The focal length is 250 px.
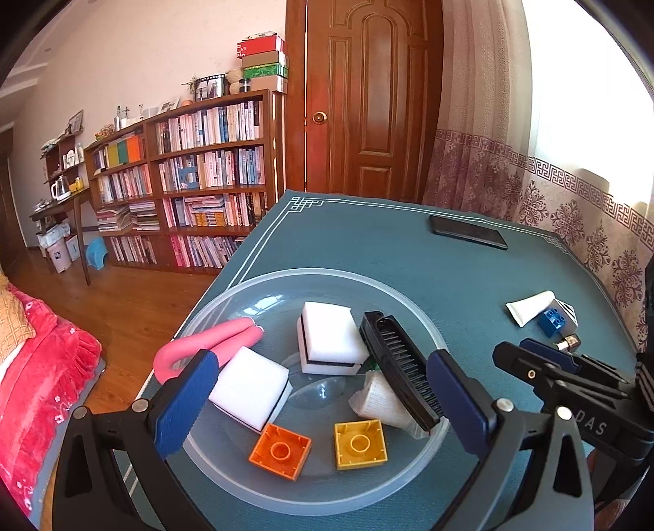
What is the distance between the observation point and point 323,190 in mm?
1359

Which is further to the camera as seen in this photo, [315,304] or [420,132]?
[420,132]

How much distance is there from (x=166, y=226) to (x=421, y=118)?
167.1 centimetres

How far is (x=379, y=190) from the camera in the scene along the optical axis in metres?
1.31

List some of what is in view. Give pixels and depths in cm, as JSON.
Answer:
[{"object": "bowl", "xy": [228, 302], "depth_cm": 23.1}, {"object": "packed wooden bookshelf", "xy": [191, 179], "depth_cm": 125.0}]

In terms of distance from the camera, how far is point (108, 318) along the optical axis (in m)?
1.16

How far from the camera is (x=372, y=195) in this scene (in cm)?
133.6

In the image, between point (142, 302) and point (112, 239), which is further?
point (112, 239)

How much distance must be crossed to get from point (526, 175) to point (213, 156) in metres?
1.43

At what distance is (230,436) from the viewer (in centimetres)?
15.1

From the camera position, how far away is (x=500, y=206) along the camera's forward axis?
0.71 m

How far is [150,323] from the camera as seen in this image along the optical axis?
45.92 inches

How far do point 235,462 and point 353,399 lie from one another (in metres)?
0.10

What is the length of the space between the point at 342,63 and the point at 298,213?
42.75 inches

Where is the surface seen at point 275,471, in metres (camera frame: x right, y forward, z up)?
(-0.028, 0.118, -0.117)

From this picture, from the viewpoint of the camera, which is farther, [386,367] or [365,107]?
[365,107]

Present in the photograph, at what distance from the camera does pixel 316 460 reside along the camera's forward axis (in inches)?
5.62

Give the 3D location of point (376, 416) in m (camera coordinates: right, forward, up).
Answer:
(0.037, 0.151, -0.094)
